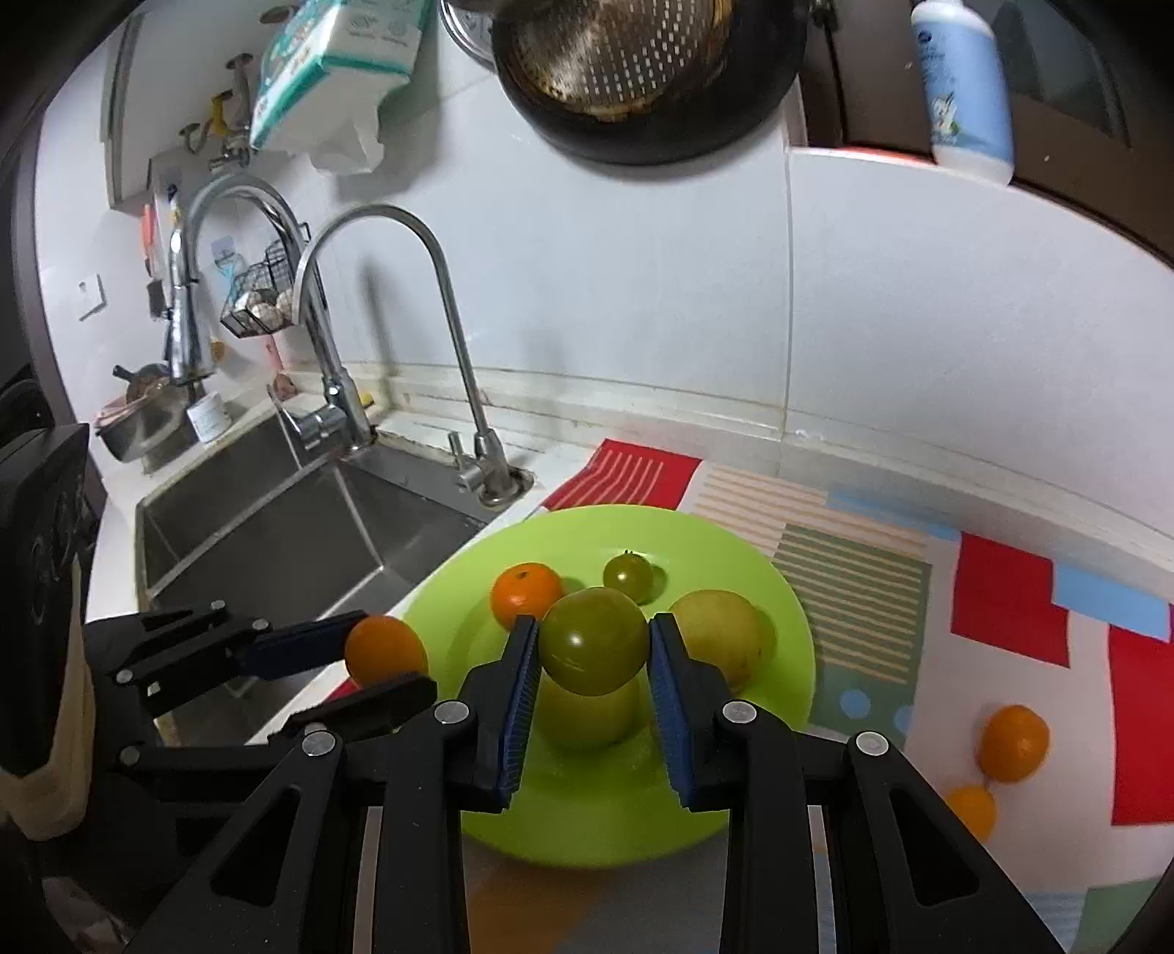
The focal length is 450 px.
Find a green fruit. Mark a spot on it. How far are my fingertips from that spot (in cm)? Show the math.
Where the fingertips would meet: pixel (596, 630), depth: about 12.9 cm
Green fruit: pixel (593, 637), depth: about 10.6 cm
Ahead = object depth - fingertip depth = 10.6 - 12.9 = -2.3 cm
Right of the fingertips: about -0.1 cm
Down from the fingertips: about -0.5 cm
Straight-line distance = sqrt(ahead^2 + right^2 + down^2) = sqrt((-2.3)^2 + (-0.1)^2 + (-0.5)^2) = 2.4 cm
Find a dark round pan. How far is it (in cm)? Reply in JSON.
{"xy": [601, 140], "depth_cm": 22.3}
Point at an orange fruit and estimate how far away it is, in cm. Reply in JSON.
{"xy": [381, 650], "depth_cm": 13.8}
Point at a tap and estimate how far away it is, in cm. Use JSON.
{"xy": [486, 475], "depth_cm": 36.6}
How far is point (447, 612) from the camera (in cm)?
24.6
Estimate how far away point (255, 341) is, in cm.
76.2
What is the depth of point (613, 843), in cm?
13.6
